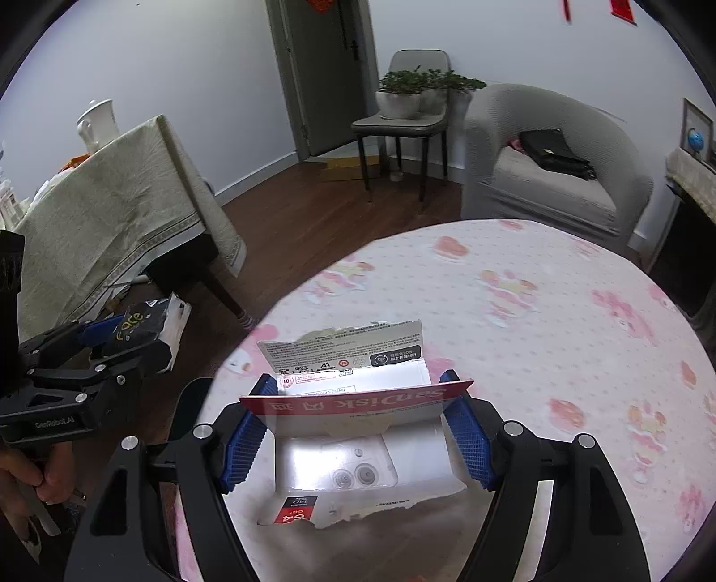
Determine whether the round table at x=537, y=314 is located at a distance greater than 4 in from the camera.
Yes.

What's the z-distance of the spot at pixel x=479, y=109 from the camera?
26.5 in.

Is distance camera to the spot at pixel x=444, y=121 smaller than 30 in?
No.

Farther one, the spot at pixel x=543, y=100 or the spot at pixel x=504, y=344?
The spot at pixel x=543, y=100.

